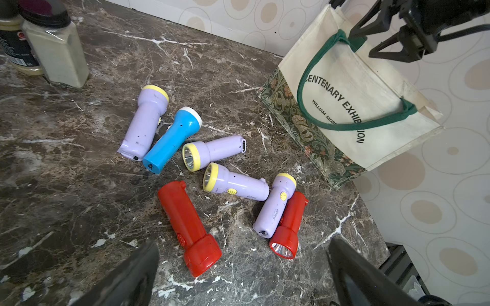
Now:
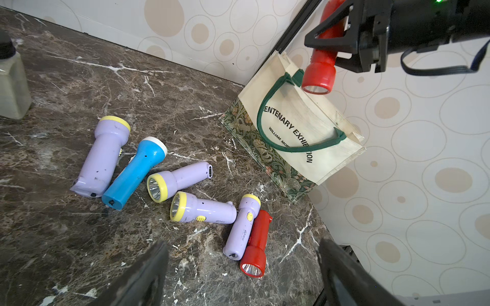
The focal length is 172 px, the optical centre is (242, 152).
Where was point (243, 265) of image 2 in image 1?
[273, 244]
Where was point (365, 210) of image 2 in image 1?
[431, 208]
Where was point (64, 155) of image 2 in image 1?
[114, 121]
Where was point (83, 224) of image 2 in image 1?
[127, 183]
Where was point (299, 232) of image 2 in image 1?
[339, 221]
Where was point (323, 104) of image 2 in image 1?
[385, 73]
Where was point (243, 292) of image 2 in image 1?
[271, 270]
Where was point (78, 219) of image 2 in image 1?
[124, 178]
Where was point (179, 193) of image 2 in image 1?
[211, 164]
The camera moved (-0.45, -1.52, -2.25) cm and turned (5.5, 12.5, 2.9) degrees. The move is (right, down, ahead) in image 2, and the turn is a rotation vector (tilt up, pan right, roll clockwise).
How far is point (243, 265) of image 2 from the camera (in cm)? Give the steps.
Same point in image 1: (273, 244)
Lens distortion: small, but non-square pixels can throw off triangulation
Depth by eye ≈ 31.1 cm
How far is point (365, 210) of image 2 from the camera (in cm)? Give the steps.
Same point in image 1: (431, 208)
Lens distortion: small
Corrected for the turn = (431, 208) rotated by (-5.5, -12.5, -2.9) degrees = (370, 207)
Shift in x = 370 - 365 = 5 px, too small to triangulate
Depth by eye ≈ 54.9 cm
